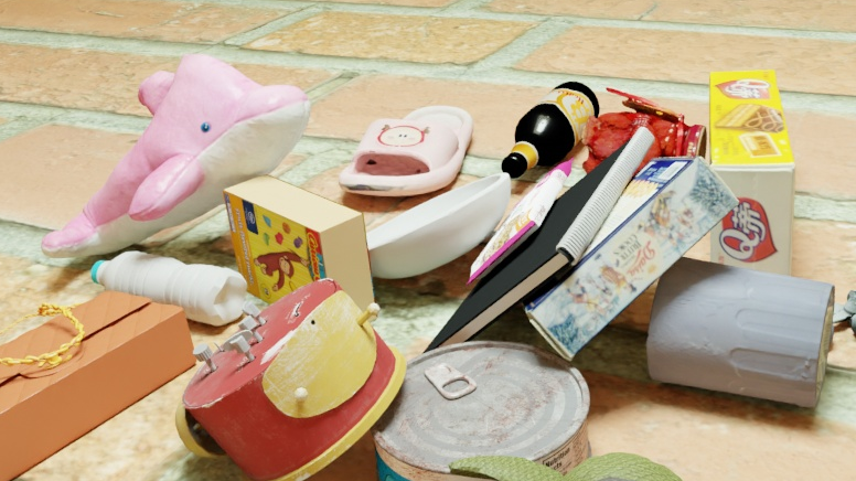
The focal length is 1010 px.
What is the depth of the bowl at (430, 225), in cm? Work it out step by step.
Edges: (370, 262), (510, 198)
True size across the view ≈ 12.4 cm
Apparent size = √((510 - 370)² + (262 - 198)²) = 154 px
Depth = focal length × true size / apparent size = 1010 × 12.4 / 154 = 81.3 cm
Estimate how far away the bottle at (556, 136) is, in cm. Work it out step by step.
Edges: (505, 172), (590, 88)
True size across the view ≈ 12.1 cm
Apparent size = √((590 - 505)² + (172 - 88)²) = 120 px
Depth = focal length × true size / apparent size = 1010 × 12.1 / 120 = 101.8 cm
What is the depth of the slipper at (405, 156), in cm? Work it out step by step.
Edges: (340, 184), (470, 116)
True size across the view ≈ 14.9 cm
Apparent size = √((470 - 340)² + (184 - 116)²) = 147 px
Depth = focal length × true size / apparent size = 1010 × 14.9 / 147 = 102.4 cm
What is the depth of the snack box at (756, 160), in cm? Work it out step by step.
Edges: (752, 70), (751, 269)
True size across the view ≈ 16.6 cm
Apparent size = √((752 - 751)² + (269 - 70)²) = 199 px
Depth = focal length × true size / apparent size = 1010 × 16.6 / 199 = 84.3 cm
